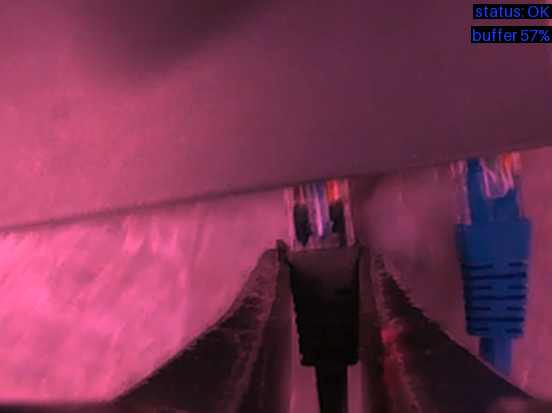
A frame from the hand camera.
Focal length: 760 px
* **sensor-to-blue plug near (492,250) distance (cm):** 13.7
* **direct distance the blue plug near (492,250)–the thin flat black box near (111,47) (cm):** 7.8
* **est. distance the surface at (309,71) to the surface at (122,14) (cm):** 3.4
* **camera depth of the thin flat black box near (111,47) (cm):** 13.3
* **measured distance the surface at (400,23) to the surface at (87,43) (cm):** 5.5
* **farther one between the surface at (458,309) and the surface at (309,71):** surface at (458,309)
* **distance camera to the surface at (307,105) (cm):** 13.2
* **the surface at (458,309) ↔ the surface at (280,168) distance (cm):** 5.1
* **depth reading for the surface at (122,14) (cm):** 13.3
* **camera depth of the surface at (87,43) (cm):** 13.3
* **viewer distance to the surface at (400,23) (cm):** 13.0
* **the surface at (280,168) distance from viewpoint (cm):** 13.3
